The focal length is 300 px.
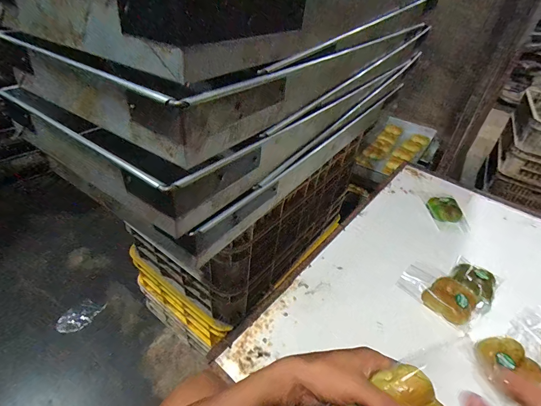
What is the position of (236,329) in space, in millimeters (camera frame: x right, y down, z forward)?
(-78, 294, 695)

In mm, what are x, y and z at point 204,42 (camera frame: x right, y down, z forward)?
(-51, -124, 232)

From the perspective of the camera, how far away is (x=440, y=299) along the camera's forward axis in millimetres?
784

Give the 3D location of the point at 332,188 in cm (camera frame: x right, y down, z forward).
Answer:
(17.4, -4.0, 84.0)

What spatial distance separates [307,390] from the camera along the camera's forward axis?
1.055 ft

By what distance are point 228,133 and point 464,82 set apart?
2.25 meters

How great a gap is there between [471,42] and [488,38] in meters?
0.09

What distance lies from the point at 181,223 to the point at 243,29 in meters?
0.19

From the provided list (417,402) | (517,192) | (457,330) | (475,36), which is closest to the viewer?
(417,402)

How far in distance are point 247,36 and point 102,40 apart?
0.14 meters

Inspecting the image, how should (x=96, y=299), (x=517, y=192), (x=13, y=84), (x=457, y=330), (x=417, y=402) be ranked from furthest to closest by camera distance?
(x=517, y=192) > (x=96, y=299) > (x=457, y=330) > (x=13, y=84) > (x=417, y=402)

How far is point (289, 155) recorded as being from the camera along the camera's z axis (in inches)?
16.86

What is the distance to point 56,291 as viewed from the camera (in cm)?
104.9

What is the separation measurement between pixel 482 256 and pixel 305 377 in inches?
35.56

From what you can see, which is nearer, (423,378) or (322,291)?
(423,378)

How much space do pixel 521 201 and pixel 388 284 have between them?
1.07 meters

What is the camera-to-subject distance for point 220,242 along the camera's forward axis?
1.229 ft

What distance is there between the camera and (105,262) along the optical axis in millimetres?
1094

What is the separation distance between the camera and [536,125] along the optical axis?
130.2 cm

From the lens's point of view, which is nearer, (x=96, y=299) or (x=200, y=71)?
(x=200, y=71)

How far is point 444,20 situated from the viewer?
1879 millimetres

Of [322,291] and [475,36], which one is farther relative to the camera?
[475,36]

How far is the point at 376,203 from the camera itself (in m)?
1.12
